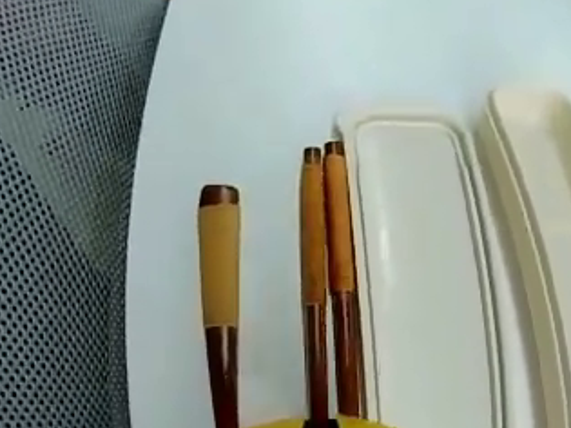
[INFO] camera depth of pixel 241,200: 156 mm.
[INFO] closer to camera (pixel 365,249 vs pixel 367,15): Pixel 365,249.
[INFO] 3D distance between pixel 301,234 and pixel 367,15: 141 mm.
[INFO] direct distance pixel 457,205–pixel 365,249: 45 mm.
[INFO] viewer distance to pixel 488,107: 160 mm.
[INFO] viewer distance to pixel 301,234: 143 mm.
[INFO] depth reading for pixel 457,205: 151 mm.
